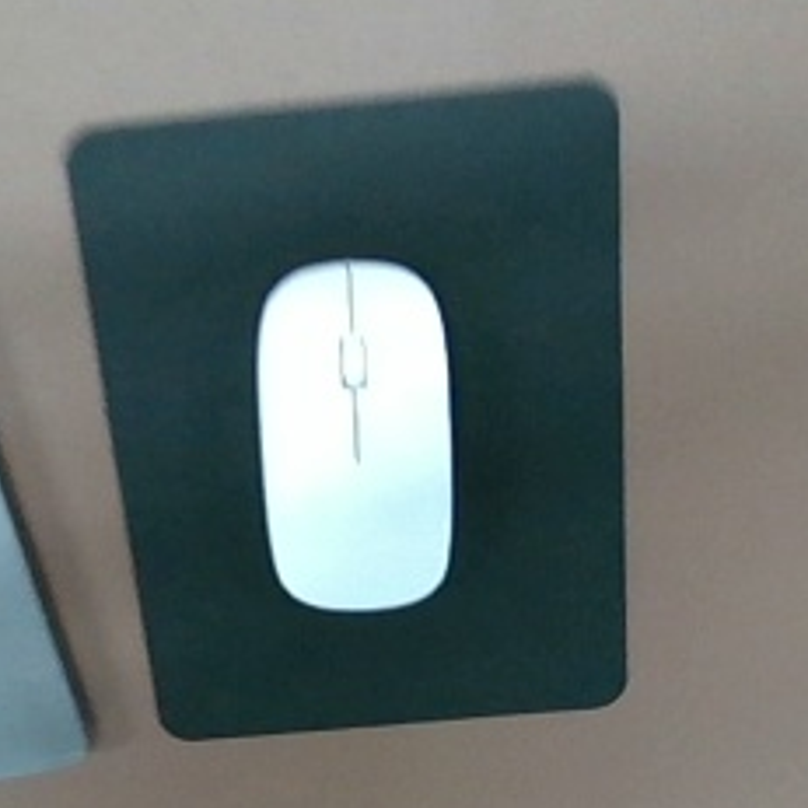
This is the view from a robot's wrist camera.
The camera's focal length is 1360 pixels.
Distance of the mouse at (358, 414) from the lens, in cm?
41.5cm.

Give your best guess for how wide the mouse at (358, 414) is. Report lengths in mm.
58mm.

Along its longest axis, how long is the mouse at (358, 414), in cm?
11.2cm.

